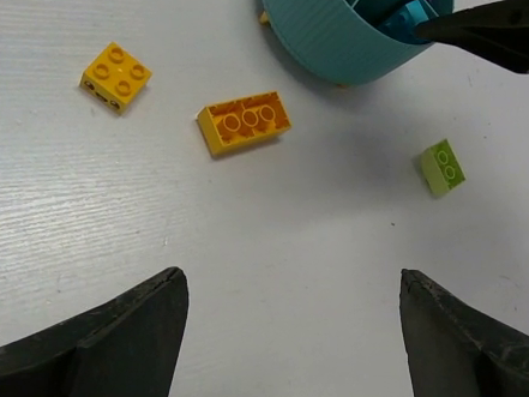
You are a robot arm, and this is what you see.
Q: If pixel size alone were used to judge real size, would that method overestimate or underestimate the small yellow brick @ (x=116, y=77) relative to the lime green brick @ (x=442, y=170)?
A: overestimate
Q: Suppose each object is pasted where the other one was. Is the lime green brick @ (x=442, y=170) now to the left or right of the small yellow brick @ (x=116, y=77)?
A: left
Q: Which side of the small yellow brick @ (x=116, y=77) needs a block so the lime green brick @ (x=442, y=170) can't slide sideways into it, left or right, from the camera's view?
A: right
